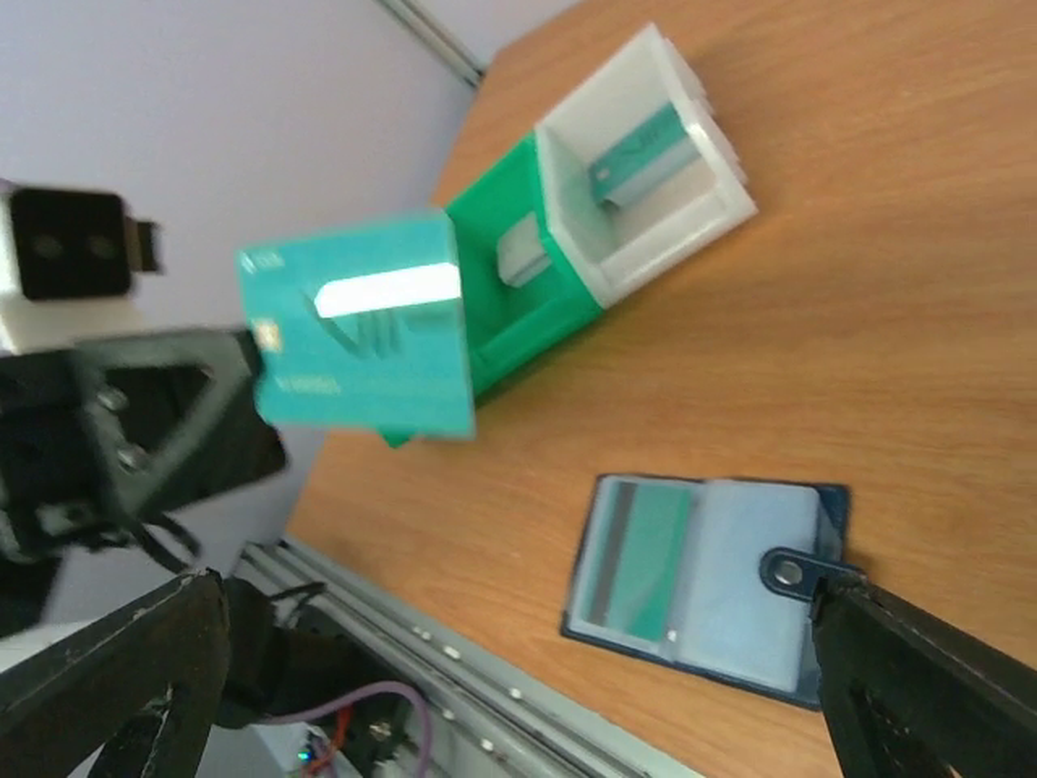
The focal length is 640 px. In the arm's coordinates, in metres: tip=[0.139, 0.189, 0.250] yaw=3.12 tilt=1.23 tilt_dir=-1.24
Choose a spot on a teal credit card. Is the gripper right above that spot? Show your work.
Teal credit card: pixel (354, 315)
Spot straight below the gripper: (971, 756)
Error right in the image ≈ -0.050 m
Error up in the image ≈ 0.084 m
Image right, in the arm's axes = (cos(yaw), sin(yaw)) = (cos(3.12), sin(3.12)) = (-1.000, 0.022)
Image up, in the arm's axes = (-sin(yaw), cos(yaw)) = (-0.022, -1.000)
Move = error right × image right + error up × image up = -0.050 × (-1.000, 0.022) + 0.084 × (-0.022, -1.000) = (0.048, -0.085) m
Target = tip + move = (0.139, 0.189) + (0.048, -0.085) = (0.187, 0.104) m
Distance to move = √(0.048² + (-0.085)²) = 0.098 m
Lined up (within 0.02 m)? 0.098 ≥ 0.02, so no
